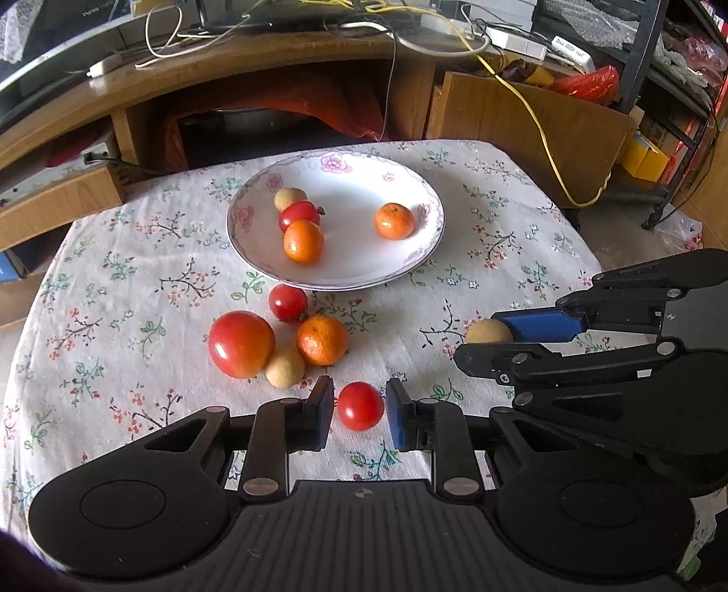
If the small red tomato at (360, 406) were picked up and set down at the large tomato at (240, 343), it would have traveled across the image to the left.
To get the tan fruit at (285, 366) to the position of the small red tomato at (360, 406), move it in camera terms 5 cm to the right, 2 cm down and 2 cm back.
